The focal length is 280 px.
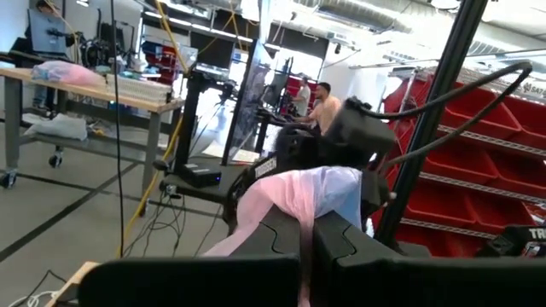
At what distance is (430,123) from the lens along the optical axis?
580mm

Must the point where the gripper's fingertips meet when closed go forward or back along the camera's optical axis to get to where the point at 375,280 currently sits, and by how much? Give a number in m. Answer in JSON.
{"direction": "back", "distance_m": 0.066}

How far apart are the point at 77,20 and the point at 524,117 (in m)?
5.029

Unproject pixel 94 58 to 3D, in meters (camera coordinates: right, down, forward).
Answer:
(-2.306, -1.248, 3.484)

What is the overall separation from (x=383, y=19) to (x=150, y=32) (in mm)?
4010

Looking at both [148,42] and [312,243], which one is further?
[148,42]

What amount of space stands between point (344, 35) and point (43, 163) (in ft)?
15.028

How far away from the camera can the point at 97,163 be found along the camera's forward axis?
3279 millimetres

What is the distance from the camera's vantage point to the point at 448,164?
196.1 centimetres

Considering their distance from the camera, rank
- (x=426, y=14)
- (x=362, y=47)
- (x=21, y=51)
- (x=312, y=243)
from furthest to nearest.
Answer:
(x=362, y=47), (x=426, y=14), (x=21, y=51), (x=312, y=243)

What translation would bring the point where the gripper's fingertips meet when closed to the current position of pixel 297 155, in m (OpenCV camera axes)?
(0.019, -0.020, 0.257)

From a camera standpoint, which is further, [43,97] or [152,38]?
[152,38]

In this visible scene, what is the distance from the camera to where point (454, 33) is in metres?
0.515

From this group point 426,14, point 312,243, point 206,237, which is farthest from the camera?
point 426,14

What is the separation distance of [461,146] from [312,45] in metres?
3.410

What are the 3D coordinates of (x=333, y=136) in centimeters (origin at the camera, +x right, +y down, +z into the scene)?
(6.6, -2.3, 31.1)

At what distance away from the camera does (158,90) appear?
2.298 metres

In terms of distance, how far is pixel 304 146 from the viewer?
356 millimetres

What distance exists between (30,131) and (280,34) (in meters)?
3.761

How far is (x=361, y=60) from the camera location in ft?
15.449

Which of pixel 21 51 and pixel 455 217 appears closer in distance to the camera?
pixel 455 217

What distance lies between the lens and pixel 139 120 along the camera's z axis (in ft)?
9.334

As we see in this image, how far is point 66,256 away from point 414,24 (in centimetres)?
438.0

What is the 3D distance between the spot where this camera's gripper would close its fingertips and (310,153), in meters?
0.248

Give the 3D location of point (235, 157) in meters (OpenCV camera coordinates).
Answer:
(-0.199, 0.005, 1.401)

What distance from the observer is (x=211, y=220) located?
273.5cm

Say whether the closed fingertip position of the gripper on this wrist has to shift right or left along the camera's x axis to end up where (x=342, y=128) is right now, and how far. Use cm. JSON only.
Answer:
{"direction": "right", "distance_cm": 6.2}
